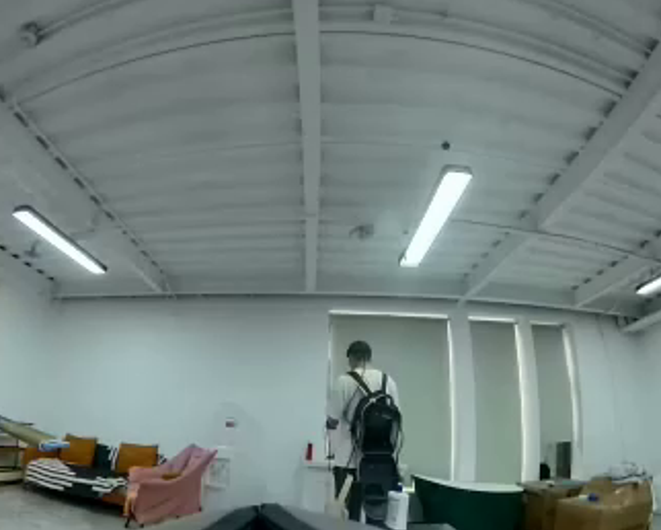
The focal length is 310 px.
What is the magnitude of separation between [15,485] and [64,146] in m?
3.58

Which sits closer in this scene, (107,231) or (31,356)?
(107,231)

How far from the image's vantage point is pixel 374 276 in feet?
12.22

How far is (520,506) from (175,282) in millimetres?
4574

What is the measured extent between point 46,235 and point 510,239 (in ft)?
13.16

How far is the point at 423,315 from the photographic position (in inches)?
152.36

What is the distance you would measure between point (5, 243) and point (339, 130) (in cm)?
373.3

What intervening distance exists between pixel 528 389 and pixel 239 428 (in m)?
3.54

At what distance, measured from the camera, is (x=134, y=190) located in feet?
7.27

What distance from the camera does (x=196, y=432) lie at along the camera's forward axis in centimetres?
284.7

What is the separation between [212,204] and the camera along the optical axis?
2483 millimetres

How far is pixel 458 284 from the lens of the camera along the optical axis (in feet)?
12.33

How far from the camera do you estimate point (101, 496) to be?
182.6 cm

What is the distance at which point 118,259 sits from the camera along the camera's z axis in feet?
10.26

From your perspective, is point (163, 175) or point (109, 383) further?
point (109, 383)

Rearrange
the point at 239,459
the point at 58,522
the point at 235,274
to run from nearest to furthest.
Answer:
the point at 58,522 < the point at 239,459 < the point at 235,274

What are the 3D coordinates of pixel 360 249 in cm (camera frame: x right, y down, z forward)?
(29.4, -15.5, 319.6)

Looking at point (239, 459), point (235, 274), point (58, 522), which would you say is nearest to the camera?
point (58, 522)

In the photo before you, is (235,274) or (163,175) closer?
(163,175)

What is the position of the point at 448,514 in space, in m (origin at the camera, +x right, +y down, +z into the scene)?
(1.213, 2.152, 2.231)

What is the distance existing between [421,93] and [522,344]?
336.1cm

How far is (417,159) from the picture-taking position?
2.18m

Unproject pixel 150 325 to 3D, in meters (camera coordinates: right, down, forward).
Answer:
(-2.243, 0.673, 3.434)
